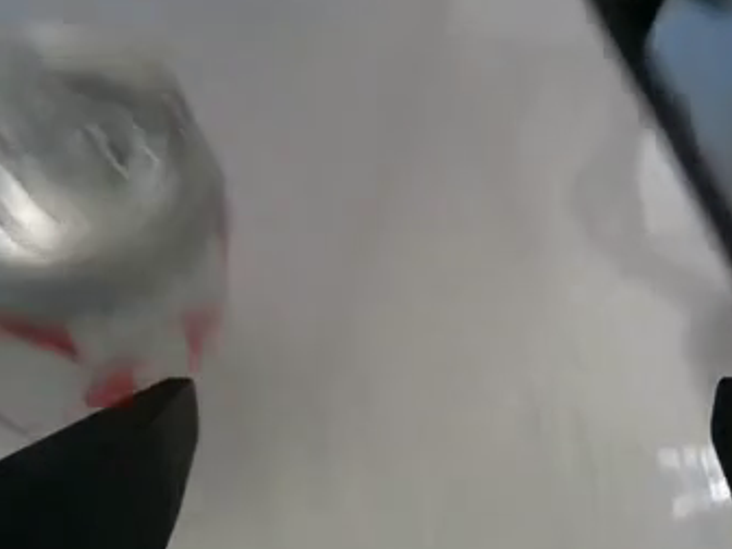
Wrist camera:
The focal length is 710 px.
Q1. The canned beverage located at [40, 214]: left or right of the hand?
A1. left

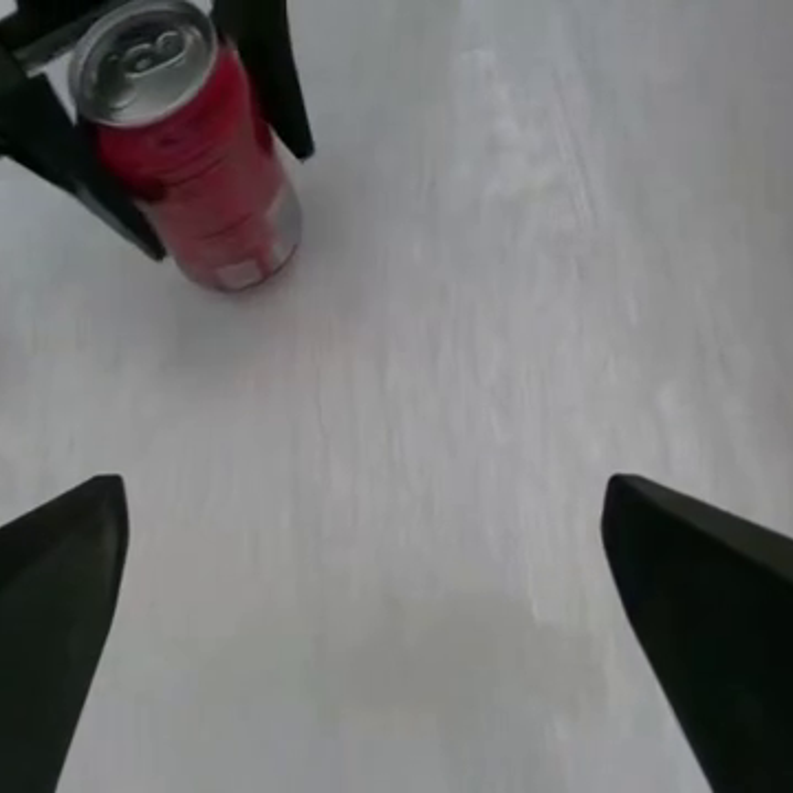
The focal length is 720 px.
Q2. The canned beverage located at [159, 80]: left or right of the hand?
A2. left

